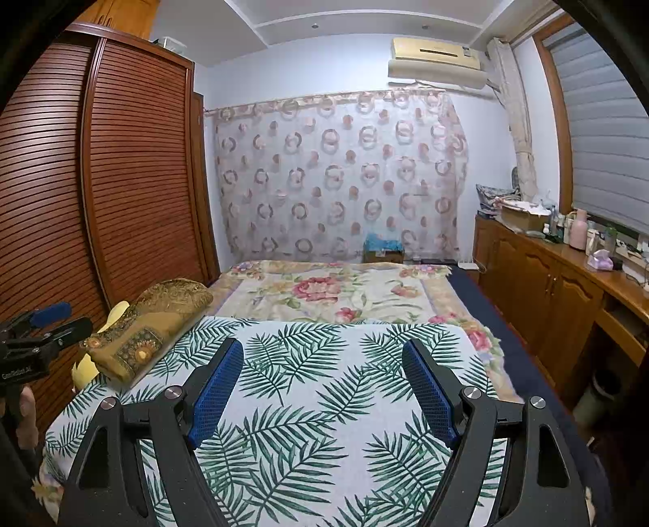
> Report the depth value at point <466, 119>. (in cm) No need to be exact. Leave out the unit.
160
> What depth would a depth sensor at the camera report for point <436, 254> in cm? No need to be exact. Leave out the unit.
188
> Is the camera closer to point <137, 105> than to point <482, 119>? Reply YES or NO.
YES
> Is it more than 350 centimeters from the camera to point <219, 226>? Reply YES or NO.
NO
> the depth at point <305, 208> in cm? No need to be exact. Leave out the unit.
193
